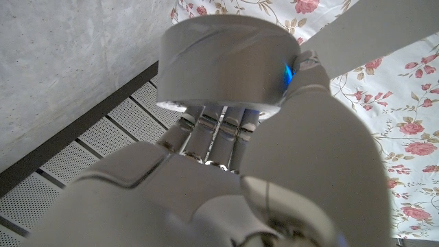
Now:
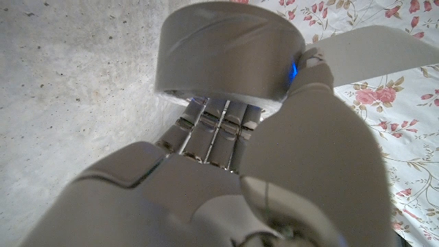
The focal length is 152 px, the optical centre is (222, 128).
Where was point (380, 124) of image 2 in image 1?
[355, 94]
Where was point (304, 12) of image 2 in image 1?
out of view
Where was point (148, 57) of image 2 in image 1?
out of view
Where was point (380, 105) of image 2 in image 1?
[362, 71]
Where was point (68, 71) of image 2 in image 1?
out of view
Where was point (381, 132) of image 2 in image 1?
[354, 103]
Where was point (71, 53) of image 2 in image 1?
out of view
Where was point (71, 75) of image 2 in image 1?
out of view
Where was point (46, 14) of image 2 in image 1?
out of view
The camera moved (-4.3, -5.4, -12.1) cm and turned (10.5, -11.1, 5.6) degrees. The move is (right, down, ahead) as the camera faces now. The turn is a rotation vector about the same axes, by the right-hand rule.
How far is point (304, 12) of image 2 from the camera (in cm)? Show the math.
In image 1: out of view, so can't triangulate
Depth by eye ≈ 50.1 cm
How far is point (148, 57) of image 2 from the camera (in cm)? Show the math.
In image 1: out of view, so can't triangulate
Depth by eye ≈ 58.1 cm
